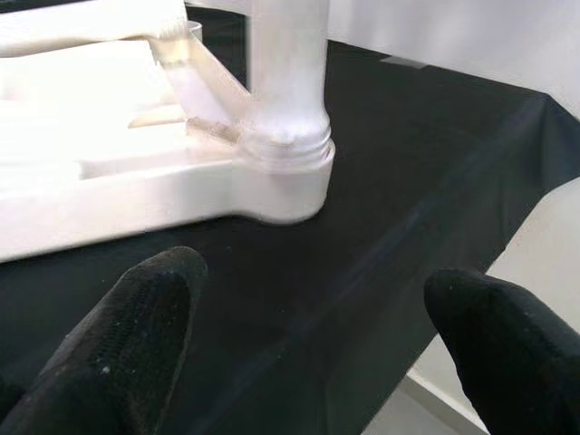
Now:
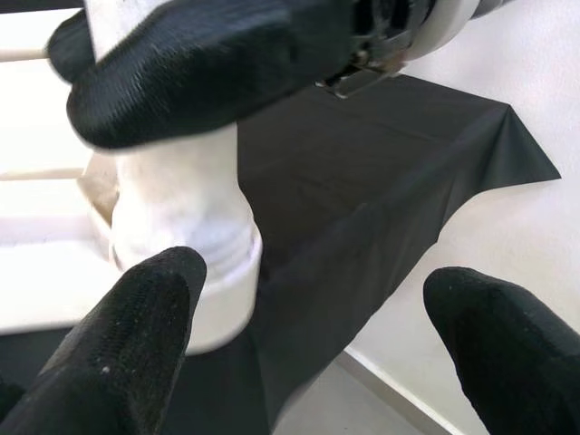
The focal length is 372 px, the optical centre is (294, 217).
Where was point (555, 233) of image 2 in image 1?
out of view
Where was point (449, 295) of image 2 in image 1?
on the gripper
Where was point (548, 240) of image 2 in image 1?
out of view
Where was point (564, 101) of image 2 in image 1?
out of view
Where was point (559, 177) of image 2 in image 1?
out of view
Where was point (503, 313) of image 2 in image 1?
on the gripper
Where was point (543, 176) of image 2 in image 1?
out of view
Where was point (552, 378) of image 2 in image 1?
on the gripper
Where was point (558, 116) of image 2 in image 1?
out of view
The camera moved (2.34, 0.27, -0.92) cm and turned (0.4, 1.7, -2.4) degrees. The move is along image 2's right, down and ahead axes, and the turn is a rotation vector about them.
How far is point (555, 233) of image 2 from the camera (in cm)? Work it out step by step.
Match in image 1: out of view, so can't triangulate
Depth ≈ 49.4 cm
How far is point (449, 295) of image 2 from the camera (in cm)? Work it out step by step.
Match in image 1: it moves with the camera, so can't triangulate
Depth ≈ 9.1 cm
